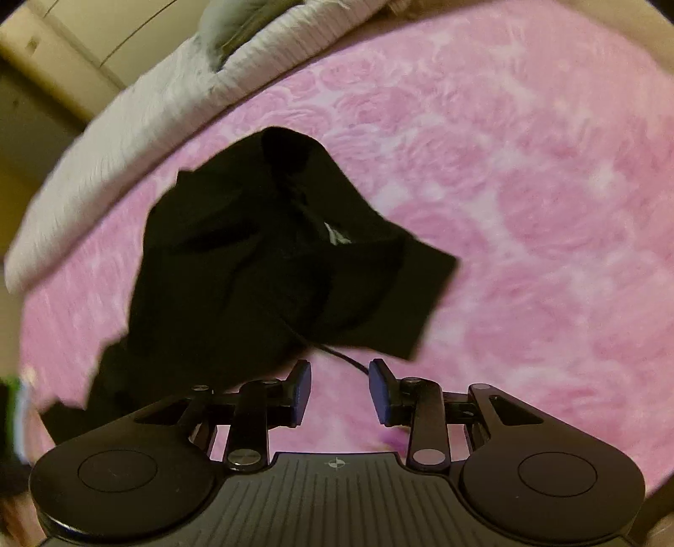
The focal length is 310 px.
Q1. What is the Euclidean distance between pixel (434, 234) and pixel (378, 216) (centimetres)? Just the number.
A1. 6

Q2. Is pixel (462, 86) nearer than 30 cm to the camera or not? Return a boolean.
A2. false

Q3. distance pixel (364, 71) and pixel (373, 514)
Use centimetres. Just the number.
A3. 58

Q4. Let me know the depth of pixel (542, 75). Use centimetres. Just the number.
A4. 32

